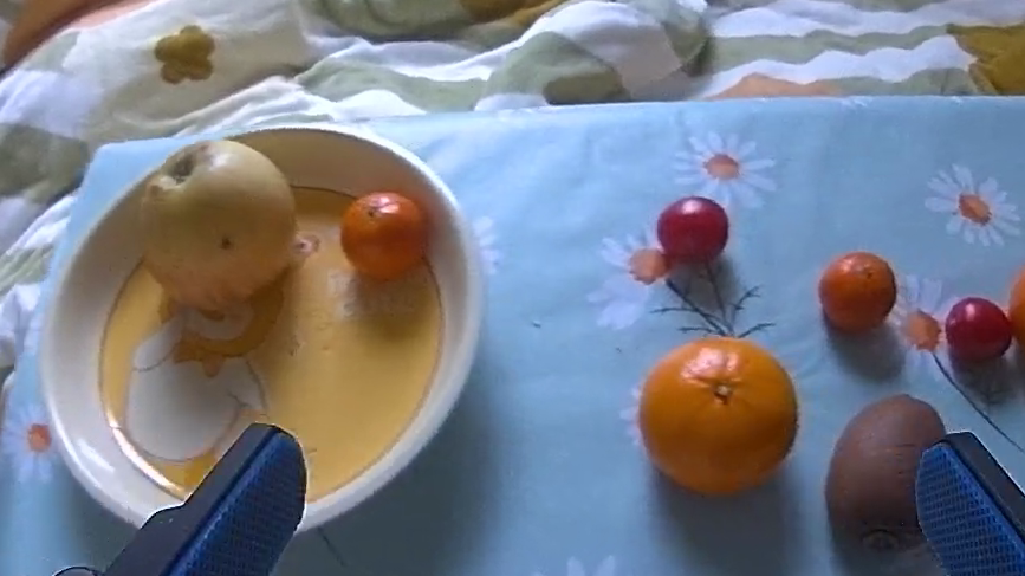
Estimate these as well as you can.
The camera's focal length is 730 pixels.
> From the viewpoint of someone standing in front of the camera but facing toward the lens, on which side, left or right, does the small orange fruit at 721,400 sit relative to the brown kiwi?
right
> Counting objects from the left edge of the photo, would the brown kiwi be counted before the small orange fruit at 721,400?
no
